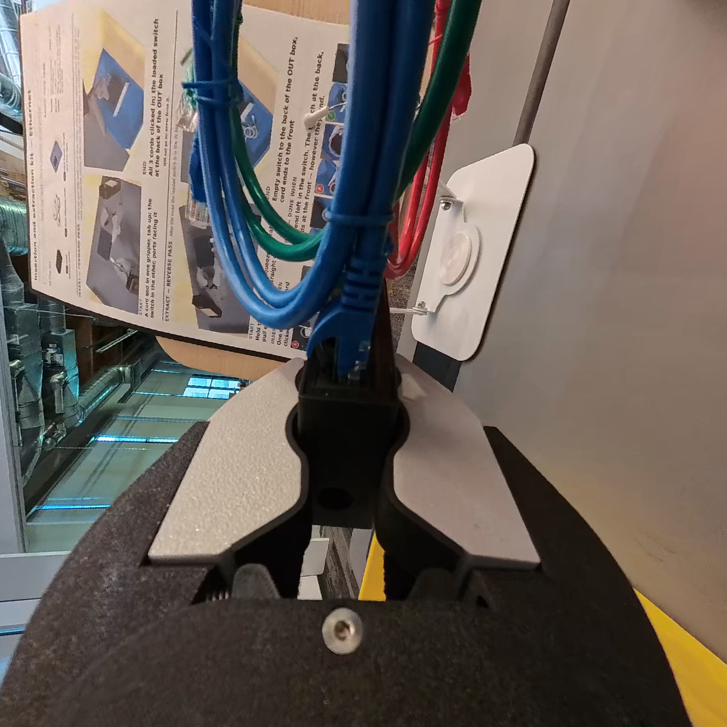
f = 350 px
Prompt: What's the distance from my viewpoint to the spot at (30,114) (centimeters)? Round it.
Response: 39

Prompt: Which is nearer to the camera, would you say: the spot at (161,185) or the spot at (102,493)?
Response: spot at (161,185)

Prompt: Give me the range from the camera to the spot at (307,609). (Unit: centimeters) Round it.
Response: 5

Prompt: What's nearer the camera in this picture, the spot at (496,226) or the spot at (445,251)?
Response: spot at (496,226)

Prompt: How far apart, point to point, are the spot at (445,251) and the spot at (161,185) (centimeters)? Round it.
Response: 32

Prompt: Distance of the spot at (30,114) relative to the spot at (307,609) (centimeters)? Round it.
Response: 59

Prompt: What is the distance between the spot at (102,493) and the spot at (496,226), measured point to point (centimeters)? Round it.
Response: 492

